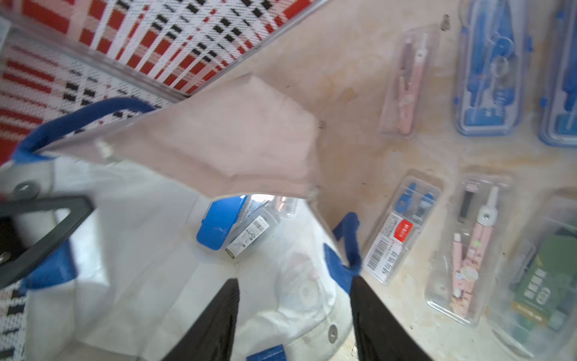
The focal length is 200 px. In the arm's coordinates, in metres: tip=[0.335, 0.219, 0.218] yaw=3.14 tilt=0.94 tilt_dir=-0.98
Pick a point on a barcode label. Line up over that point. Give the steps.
Barcode label: at (257, 227)
Where the gripper would land: (388, 260)
Error right in the picture ≈ -0.192 m
Error up in the picture ≈ 0.041 m
Picture right, in the arm's axes = (cos(yaw), sin(yaw)) = (cos(3.14), sin(3.14)) = (-1.000, 0.002)
Picture up, in the arm's axes = (-sin(yaw), cos(yaw)) = (-0.002, -1.000)
Move = error right × picture right + error up × picture up = -0.192 × (-1.000, 0.002) + 0.041 × (-0.002, -1.000) = (0.192, -0.041) m
New position = tip + move = (0.335, 0.219) + (0.192, -0.041) = (0.527, 0.178) m
Length of the move = √(0.192² + (-0.041)²) = 0.196 m
Lined up before the move (within 0.02 m)? 0.196 ≥ 0.02, so no
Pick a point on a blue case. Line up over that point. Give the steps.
Blue case: at (496, 40)
Where the gripper would land: (388, 260)
Error right in the picture ≈ 0.139 m
Error up in the picture ≈ 0.223 m
Picture right, in the arm's axes = (cos(yaw), sin(yaw)) = (cos(3.14), sin(3.14)) = (-1.000, 0.002)
Picture up, in the arm's axes = (-sin(yaw), cos(yaw)) = (-0.002, -1.000)
Move = error right × picture right + error up × picture up = 0.139 × (-1.000, 0.002) + 0.223 × (-0.002, -1.000) = (-0.139, -0.223) m
New position = tip + move = (0.335, 0.219) + (-0.139, -0.223) = (0.196, -0.004) m
Length of the move = √((-0.139)² + (-0.223)²) = 0.263 m
Lined up before the move (within 0.02 m)? 0.263 ≥ 0.02, so no
